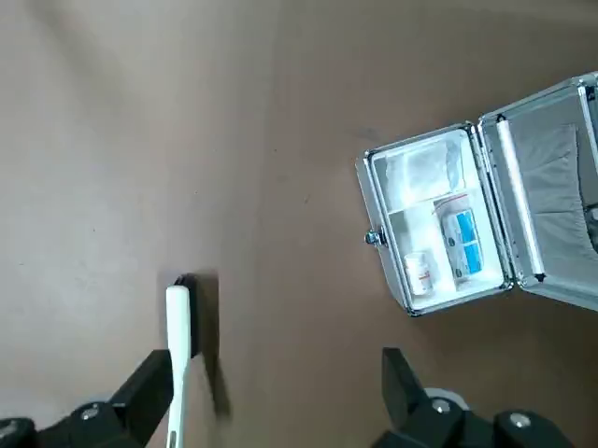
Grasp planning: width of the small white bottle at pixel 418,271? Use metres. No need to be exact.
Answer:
Close to 0.03 m.
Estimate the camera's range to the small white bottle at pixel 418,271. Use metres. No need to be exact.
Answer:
It's about 0.52 m away.
